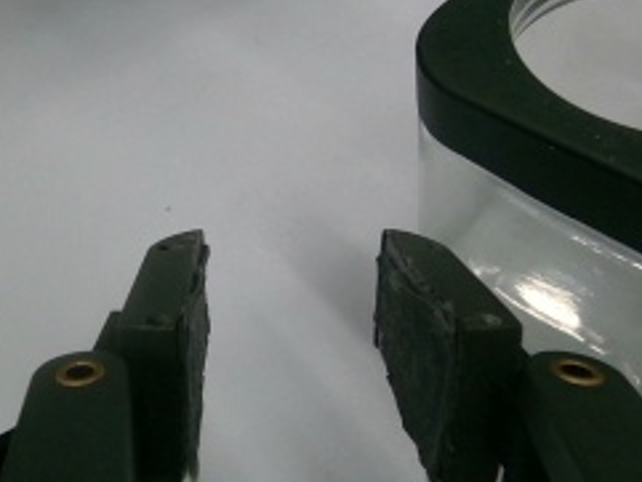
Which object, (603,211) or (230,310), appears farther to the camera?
(230,310)

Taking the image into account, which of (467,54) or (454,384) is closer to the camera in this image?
(454,384)

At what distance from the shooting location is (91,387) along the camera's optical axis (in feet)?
0.21

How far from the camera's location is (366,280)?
0.576 ft

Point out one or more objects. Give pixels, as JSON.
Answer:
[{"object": "clear glass jar", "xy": [616, 179]}]

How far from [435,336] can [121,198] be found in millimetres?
159

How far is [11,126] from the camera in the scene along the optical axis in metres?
0.24

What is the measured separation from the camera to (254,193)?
0.656 feet

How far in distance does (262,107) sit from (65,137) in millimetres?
84

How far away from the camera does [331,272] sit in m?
0.18

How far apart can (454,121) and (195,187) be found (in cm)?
12.2

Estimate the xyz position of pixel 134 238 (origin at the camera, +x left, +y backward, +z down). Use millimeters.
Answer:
(65, -196, -1)

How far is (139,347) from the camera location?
2.77 inches

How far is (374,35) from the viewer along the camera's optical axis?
236 millimetres

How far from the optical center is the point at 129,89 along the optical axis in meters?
0.24

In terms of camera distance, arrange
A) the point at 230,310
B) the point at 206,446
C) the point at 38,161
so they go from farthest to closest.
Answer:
1. the point at 38,161
2. the point at 230,310
3. the point at 206,446

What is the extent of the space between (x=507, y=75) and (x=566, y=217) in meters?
0.03

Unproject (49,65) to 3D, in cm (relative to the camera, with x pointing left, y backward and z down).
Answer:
(12.8, -25.9, -8.3)
